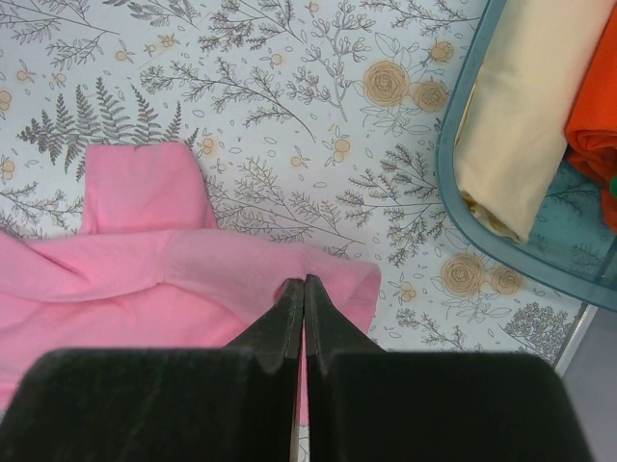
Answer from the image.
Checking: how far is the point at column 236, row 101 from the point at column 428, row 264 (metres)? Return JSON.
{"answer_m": 0.221}
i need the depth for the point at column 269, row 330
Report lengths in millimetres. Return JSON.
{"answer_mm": 90}
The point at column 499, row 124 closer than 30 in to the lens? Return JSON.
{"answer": true}
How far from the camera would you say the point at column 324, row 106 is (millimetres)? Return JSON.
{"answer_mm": 329}
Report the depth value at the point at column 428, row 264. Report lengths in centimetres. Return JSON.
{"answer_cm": 33.7}
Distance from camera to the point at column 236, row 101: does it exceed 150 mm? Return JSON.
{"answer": true}
